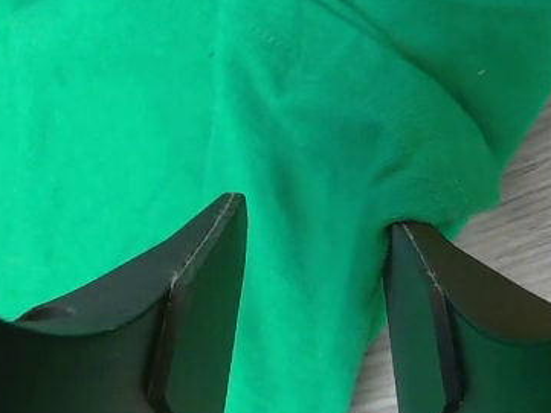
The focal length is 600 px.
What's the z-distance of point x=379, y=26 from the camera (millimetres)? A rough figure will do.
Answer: Along the camera's viewing axis, point x=379, y=26 is 148 mm out.
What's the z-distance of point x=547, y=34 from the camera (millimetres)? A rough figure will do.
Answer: Along the camera's viewing axis, point x=547, y=34 is 129 mm out.
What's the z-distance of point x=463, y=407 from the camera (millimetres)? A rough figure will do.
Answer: Along the camera's viewing axis, point x=463, y=407 is 70 mm out.
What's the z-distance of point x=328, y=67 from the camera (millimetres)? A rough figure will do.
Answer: Along the camera's viewing axis, point x=328, y=67 is 155 mm out.
